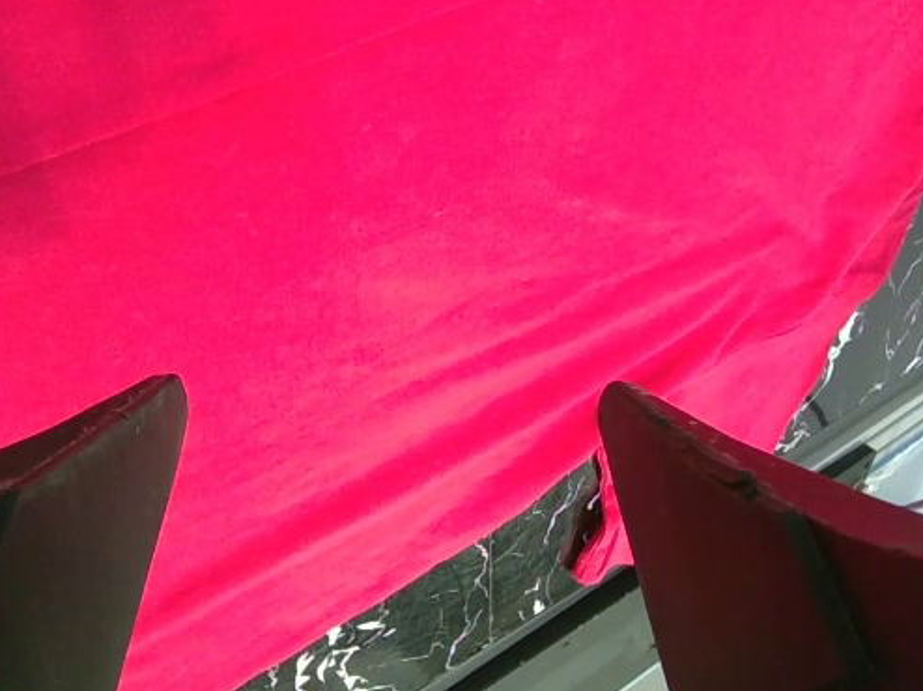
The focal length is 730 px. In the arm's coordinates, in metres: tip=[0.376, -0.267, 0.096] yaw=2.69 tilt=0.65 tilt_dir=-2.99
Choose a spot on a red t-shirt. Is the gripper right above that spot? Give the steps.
Red t-shirt: at (400, 142)
Where the gripper would land: (250, 250)
Error right in the picture ≈ 0.049 m
Error up in the picture ≈ 0.024 m
Picture right, in the arm's axes = (cos(yaw), sin(yaw)) = (cos(2.69), sin(2.69)) = (-0.900, 0.436)
Picture up, in the arm's axes = (-sin(yaw), cos(yaw)) = (-0.436, -0.900)
Move = error right × picture right + error up × picture up = 0.049 × (-0.900, 0.436) + 0.024 × (-0.436, -0.900) = (-0.055, 0.000) m
Goal = tip + move = (0.376, -0.267) + (-0.055, 0.000) = (0.321, -0.267) m
Length of the move = √((-0.055)² + 0.000²) = 0.055 m
Lined up (within 0.02 m)? 0.055 ≥ 0.02, so no
